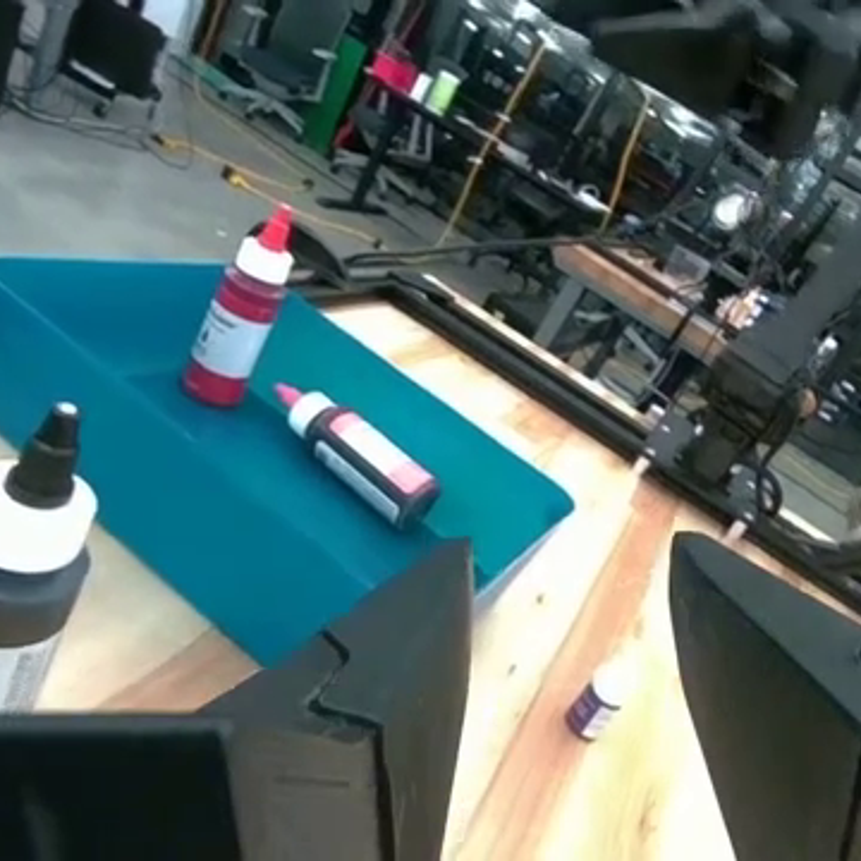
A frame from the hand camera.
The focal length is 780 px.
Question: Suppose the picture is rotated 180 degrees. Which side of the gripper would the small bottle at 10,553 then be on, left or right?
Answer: right

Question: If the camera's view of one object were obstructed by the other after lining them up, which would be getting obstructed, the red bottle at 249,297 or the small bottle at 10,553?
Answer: the red bottle

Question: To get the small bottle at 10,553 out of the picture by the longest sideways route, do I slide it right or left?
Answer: right

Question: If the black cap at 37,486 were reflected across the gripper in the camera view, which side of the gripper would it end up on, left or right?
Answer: right

